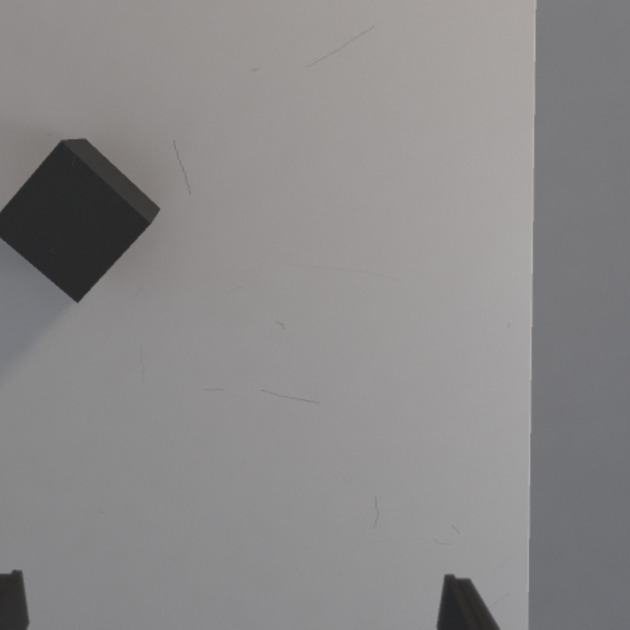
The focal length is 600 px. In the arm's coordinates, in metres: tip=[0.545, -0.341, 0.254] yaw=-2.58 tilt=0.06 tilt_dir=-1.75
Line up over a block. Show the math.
Block: pixel (75, 217)
Spot straight below the gripper: (217, 277)
Offset right in the image ≈ -0.064 m
Offset up in the image ≈ 0.040 m
Image right, in the arm's axes = (cos(yaw), sin(yaw)) = (cos(-2.58), sin(-2.58)) = (-0.846, -0.533)
Image up, in the arm's axes = (-sin(yaw), cos(yaw)) = (0.533, -0.846)
Move = offset right * image right + offset up * image up = -0.064 * (-0.846, -0.533) + 0.040 * (0.533, -0.846) = (0.075, 0.000) m
New position = tip + move = (0.545, -0.341) + (0.075, 0.000) = (0.620, -0.341) m
Distance to move = sqrt(0.075^2 + 0.000^2) = 0.075 m
Lined up already (within 0.02 m)? 0.075 >= 0.02, so no
